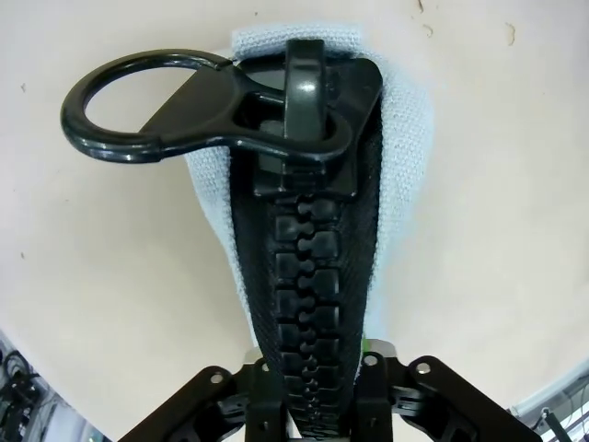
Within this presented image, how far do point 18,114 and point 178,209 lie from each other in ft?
0.34

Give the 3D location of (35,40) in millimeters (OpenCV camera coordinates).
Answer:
(-125, -90, 106)

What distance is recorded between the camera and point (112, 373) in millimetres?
201

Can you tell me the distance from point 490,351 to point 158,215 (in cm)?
27.9

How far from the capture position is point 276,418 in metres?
0.08

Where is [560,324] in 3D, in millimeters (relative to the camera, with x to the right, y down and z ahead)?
(271, 100, 253)

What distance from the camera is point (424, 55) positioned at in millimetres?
136

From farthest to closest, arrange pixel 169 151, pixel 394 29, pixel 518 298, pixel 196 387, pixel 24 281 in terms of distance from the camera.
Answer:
pixel 518 298, pixel 24 281, pixel 394 29, pixel 196 387, pixel 169 151

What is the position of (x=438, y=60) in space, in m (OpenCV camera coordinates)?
(0.070, -0.080, 0.138)

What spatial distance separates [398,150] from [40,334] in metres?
0.25

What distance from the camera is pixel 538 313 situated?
0.770ft

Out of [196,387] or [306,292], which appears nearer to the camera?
[306,292]

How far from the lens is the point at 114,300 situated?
0.572 ft

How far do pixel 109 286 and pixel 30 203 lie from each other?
67 millimetres

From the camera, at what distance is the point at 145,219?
0.16 m

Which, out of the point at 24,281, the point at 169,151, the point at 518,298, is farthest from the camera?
the point at 518,298

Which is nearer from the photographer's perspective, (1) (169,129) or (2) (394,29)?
(1) (169,129)

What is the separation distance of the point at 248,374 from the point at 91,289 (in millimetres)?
125

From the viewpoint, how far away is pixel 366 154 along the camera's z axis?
0.07 meters

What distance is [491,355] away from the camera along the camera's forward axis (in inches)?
9.79

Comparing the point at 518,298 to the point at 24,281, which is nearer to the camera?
the point at 24,281

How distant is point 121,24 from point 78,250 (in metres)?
0.12

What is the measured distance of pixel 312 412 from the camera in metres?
0.08
